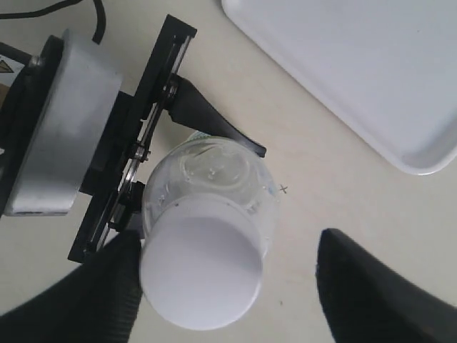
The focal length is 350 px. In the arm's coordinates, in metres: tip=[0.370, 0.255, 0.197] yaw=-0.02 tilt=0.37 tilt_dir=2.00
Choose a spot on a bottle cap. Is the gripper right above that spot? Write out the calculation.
Bottle cap: pixel (201, 274)
Going straight down, the gripper lands at: (232, 256)
Error right in the picture: about -0.008 m
Error up in the picture: about -0.003 m
Picture right, in the arm's axes = (cos(yaw), sin(yaw)) = (cos(-0.02), sin(-0.02)) = (1.000, -0.020)
Picture up, in the arm's axes = (-sin(yaw), cos(yaw)) = (0.020, 1.000)
Move = error right * picture right + error up * picture up = -0.008 * (1.000, -0.020) + (-0.003) * (0.020, 1.000) = (-0.008, -0.003) m
Target = tip + move = (0.370, 0.255) + (-0.008, -0.003) = (0.362, 0.252) m
Distance to move = sqrt((-0.008)^2 + (-0.003)^2) = 0.009 m
Lined up (within 0.02 m)? 0.009 < 0.02, so yes
